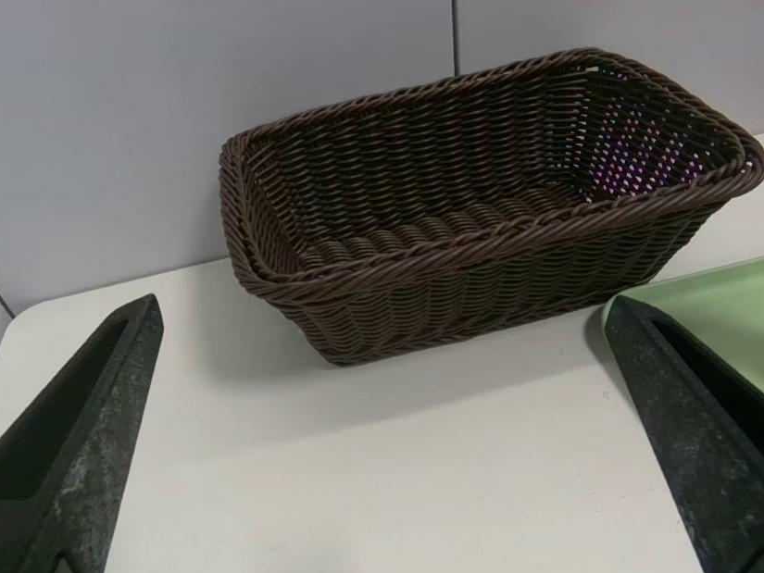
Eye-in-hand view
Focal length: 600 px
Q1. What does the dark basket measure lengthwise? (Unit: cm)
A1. 29.4 cm

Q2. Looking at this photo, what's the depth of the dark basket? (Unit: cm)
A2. 48.4 cm

